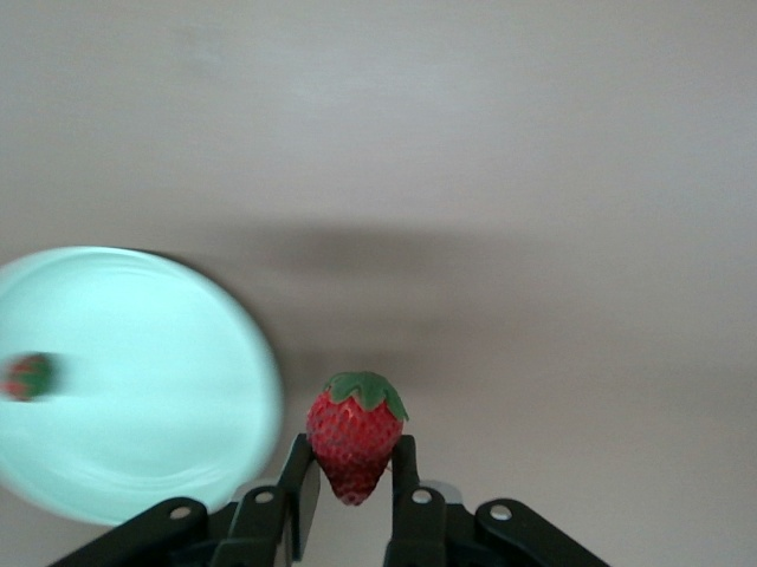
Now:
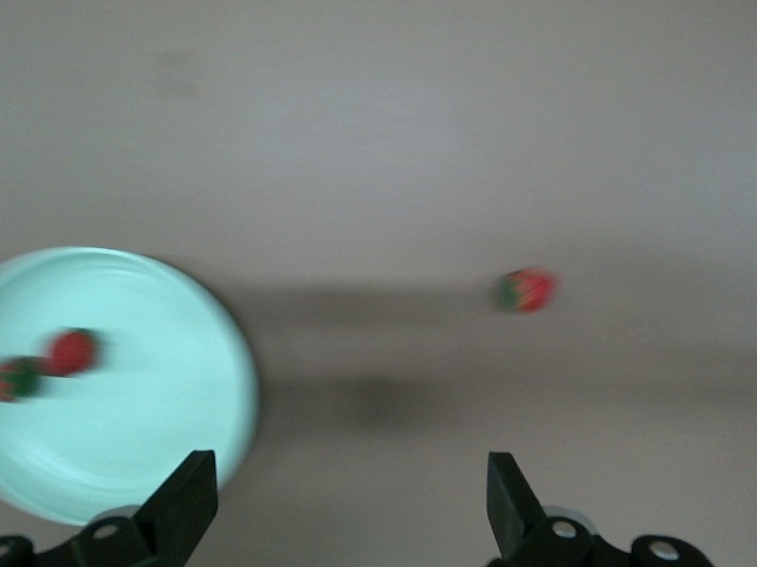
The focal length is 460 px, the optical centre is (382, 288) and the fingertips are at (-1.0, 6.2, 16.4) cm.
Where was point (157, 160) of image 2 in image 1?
[175, 150]
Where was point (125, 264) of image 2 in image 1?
[137, 262]
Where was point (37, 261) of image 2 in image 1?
[47, 261]
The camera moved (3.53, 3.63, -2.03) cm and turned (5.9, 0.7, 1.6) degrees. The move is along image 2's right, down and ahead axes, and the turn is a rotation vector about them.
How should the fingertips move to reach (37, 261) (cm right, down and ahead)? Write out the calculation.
Same point in image 1: (47, 261)
Lens distortion: small
Without the rotation = (47, 261) rotated by (-5.9, -0.7, -1.6) degrees = (38, 318)
Parallax in y = 318 - 261 = 57 px
Pixels from centre = 318 - 288 = 30 px
Depth = (focal length · move down - pixels from centre · move ahead) / parallax = (460 · 3.63 - 30 · (-2.03)) / 57 = (1669.8 - (-60.9)) / 57 = 1730.7 / 57 = 30.4 cm
Right of the camera ≈ -23.1 cm
Down from the camera ≈ -1.8 cm
From the fingertips = (right, down, depth) - fingertips = (-23.1, -1.8, 30.4) - (-1.0, 6.2, 16.4) = (-22.1, -8.0, 14.0) cm
Between the fingers? no
